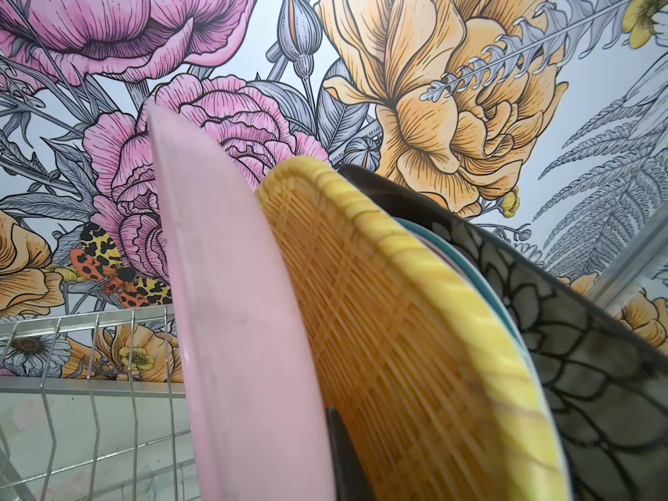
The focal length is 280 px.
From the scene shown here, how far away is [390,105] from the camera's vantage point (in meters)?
0.37

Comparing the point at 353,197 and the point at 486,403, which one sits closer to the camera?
the point at 486,403

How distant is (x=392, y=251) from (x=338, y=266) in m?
0.04

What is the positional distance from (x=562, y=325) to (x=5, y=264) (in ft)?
1.94

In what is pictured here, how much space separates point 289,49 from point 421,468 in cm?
36.2

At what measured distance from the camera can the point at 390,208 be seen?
0.16 metres

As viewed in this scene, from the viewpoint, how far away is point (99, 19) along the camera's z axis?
266 mm

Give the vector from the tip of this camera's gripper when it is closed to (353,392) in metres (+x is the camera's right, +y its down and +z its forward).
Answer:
(0.019, -0.001, 0.022)

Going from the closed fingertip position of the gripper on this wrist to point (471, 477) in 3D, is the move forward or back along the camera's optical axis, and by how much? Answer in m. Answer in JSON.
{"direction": "back", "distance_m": 0.023}

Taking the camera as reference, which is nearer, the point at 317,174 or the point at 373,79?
the point at 317,174

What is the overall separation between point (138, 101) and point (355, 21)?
0.25m

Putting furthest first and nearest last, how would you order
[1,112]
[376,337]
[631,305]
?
[631,305]
[1,112]
[376,337]

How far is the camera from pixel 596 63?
396mm

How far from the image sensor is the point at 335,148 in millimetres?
375

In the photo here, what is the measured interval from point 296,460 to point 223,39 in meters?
0.36

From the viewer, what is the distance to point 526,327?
11.8 centimetres

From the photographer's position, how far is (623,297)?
56.9cm

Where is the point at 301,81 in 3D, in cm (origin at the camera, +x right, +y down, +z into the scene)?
(-4.0, -18.3, 33.3)

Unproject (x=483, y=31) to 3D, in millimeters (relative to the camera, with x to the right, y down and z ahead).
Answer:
(167, -232, 353)

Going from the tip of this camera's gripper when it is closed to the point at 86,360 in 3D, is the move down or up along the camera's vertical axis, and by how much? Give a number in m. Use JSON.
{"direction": "down", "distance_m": 0.129}

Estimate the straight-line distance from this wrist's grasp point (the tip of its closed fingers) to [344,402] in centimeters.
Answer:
3.1

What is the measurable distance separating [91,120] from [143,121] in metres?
0.06

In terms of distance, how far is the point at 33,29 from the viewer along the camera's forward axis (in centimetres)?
25.7

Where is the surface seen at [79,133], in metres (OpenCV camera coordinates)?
(-0.296, -0.127, 0.302)

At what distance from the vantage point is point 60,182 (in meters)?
0.32

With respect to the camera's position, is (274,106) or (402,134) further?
(402,134)

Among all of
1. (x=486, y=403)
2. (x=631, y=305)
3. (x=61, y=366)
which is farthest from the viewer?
(x=631, y=305)
